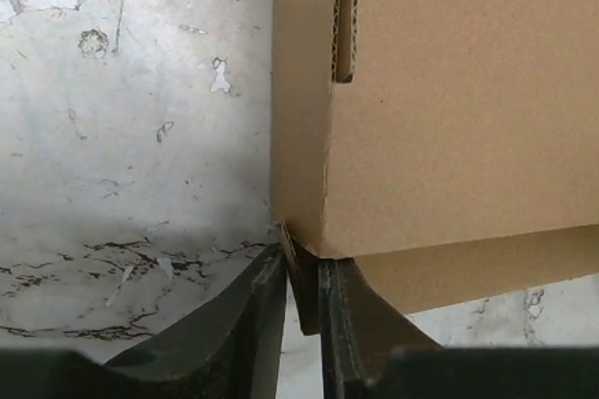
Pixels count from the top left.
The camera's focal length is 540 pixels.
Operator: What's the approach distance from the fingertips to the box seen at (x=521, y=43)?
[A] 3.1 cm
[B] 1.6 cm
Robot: A
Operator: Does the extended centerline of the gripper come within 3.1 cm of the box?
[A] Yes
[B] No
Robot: B
